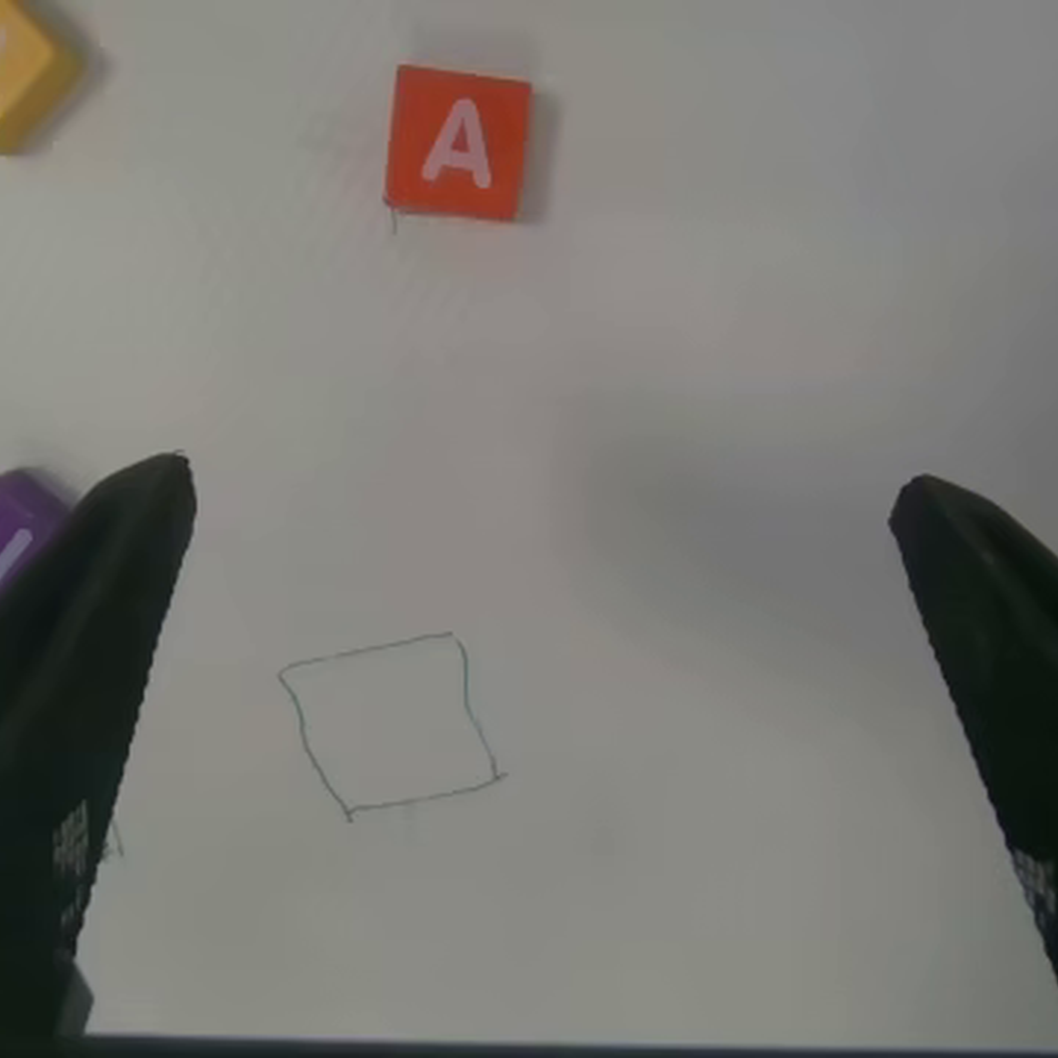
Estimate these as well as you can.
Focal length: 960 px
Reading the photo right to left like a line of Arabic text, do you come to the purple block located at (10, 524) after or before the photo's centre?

After.

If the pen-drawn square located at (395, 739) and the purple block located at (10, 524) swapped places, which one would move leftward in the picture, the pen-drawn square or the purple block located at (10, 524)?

The pen-drawn square.

